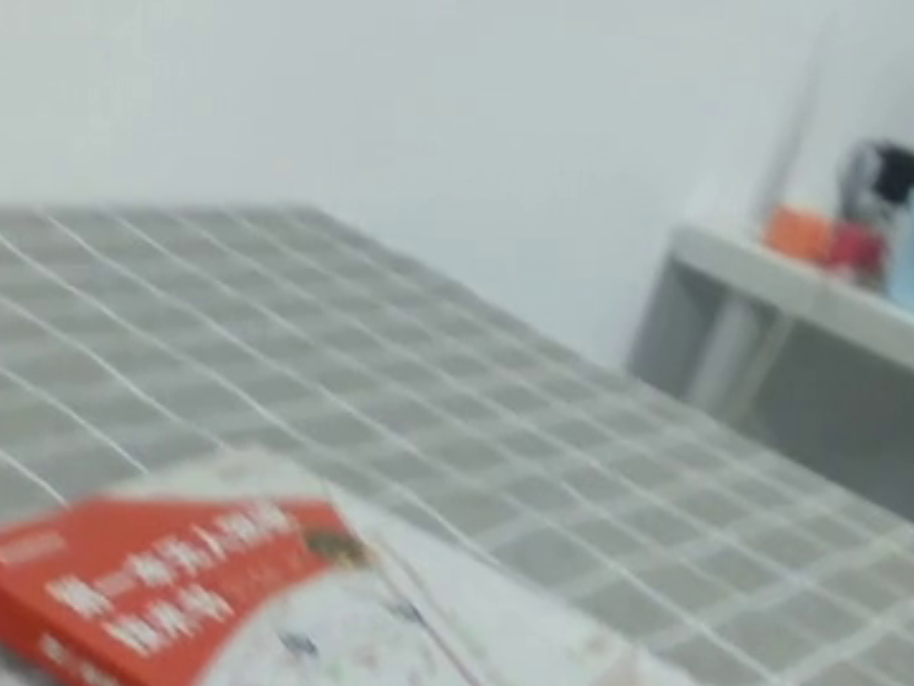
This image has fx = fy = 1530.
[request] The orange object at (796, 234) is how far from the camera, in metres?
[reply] roughly 1.376m
